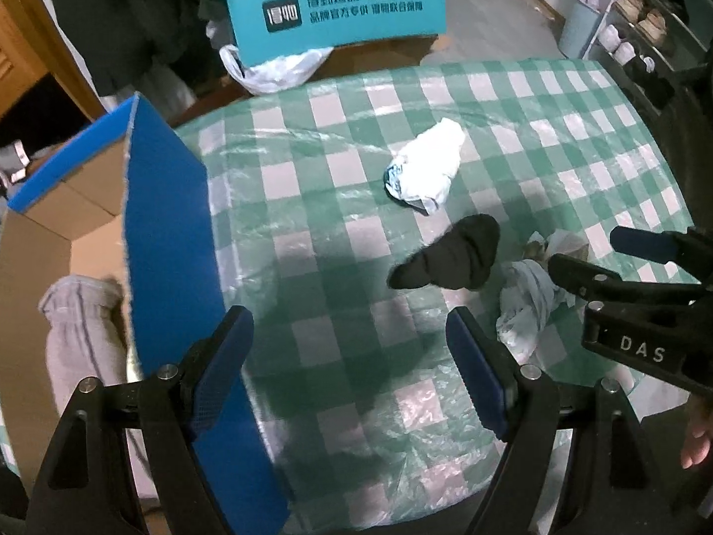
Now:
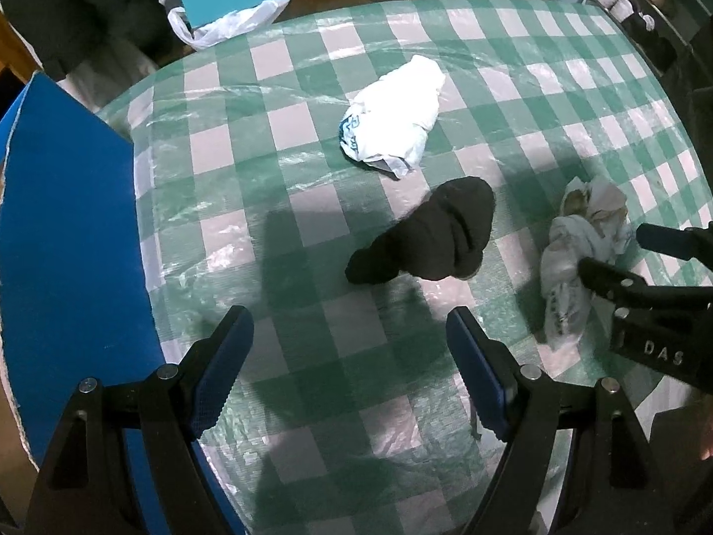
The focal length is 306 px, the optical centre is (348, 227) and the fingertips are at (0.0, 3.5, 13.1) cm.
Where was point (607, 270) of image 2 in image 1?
[580, 267]
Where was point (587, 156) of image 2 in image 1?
[576, 197]
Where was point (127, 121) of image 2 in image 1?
[198, 147]
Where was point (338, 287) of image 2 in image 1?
[381, 293]
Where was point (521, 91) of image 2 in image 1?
[524, 144]
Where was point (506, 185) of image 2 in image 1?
[508, 220]
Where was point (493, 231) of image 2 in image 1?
[498, 254]
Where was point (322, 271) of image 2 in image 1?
[369, 281]
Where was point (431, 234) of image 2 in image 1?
[452, 255]
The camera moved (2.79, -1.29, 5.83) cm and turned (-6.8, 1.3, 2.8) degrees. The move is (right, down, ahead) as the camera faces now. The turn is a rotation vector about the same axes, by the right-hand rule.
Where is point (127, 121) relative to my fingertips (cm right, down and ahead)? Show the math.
Same point in image 1: (198, 147)
Lens distortion: too large to triangulate
Estimated depth: about 19.9 cm
Right of the camera: about -18.9 cm
Down from the camera: about -9.1 cm
From the fingertips = (right, down, depth) - fingertips = (-18.9, -9.1, 19.9) - (0.0, 3.5, 13.1) = (-18.9, -12.6, 6.8) cm
Would closing now pinch that exact spot? no
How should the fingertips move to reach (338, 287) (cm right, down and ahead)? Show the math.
Same point in image 1: (381, 293)
Lens distortion: small
With the camera's turn undone = (381, 293) rotated by (6.8, -1.3, -2.8) degrees = (376, 254)
Shift in x = 376 - 338 = 38 px
Pixels from centre = 376 - 348 = 28 px
Depth = (focal length * move right - pixels from centre * move ahead) / shift = (306 * 2.79 - 28 * 5.83) / 38 = (853.74 - 163.24) / 38 = 690.5 / 38 = 18.2 cm
Right of the camera = (x - centre x) * depth / focal length = (338 - 348) * 18.2 / 306 = -0.6 cm
Down from the camera = (y - centre y) * depth / focal length = (287 - 227) * 18.2 / 306 = 3.6 cm
From the fingertips = (right, down, depth) - fingertips = (-0.6, 3.6, 18.2) - (0.0, 3.5, 13.1) = (-0.6, 0.1, 5.1) cm
Would closing now pinch that exact spot? no
